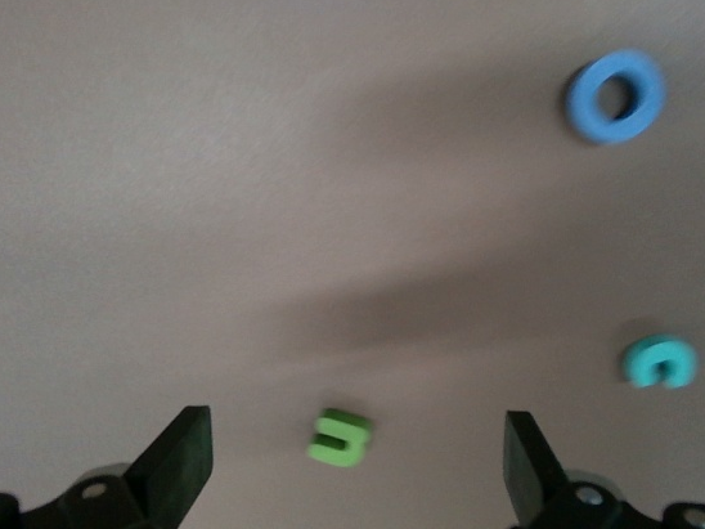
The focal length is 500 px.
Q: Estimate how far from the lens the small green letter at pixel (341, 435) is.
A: 23.3 cm
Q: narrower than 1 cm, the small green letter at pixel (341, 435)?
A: no
